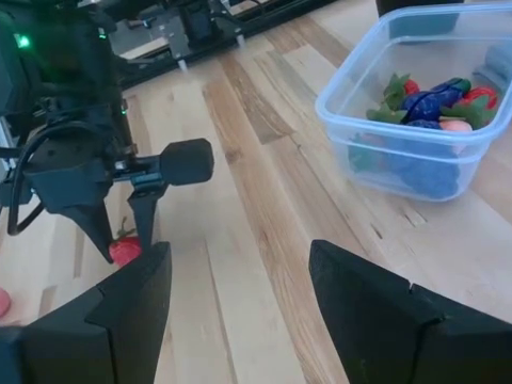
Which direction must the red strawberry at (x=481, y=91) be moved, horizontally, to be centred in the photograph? left
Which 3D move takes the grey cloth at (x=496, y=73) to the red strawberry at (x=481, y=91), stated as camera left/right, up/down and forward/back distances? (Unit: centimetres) left by 1.1cm / down by 1.5cm / forward by 0.3cm
